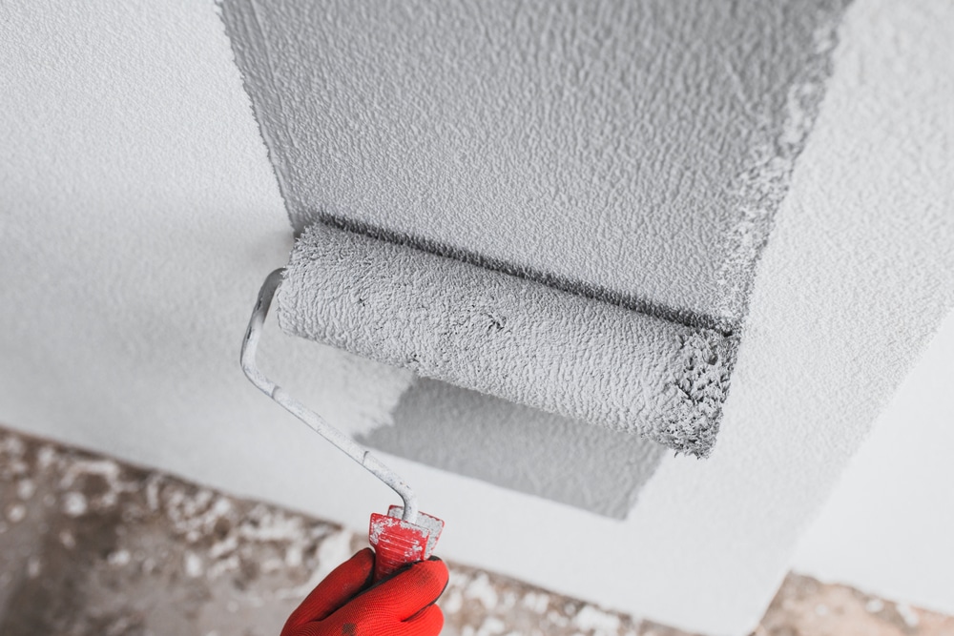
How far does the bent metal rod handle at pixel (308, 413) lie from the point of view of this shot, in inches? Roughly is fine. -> 22 inches
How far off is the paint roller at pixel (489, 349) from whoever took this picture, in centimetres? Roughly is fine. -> 51 centimetres
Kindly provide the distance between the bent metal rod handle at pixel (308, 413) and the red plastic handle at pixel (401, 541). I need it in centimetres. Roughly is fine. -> 9 centimetres
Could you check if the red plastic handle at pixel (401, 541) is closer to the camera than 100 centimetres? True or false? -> true
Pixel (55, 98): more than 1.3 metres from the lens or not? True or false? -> false
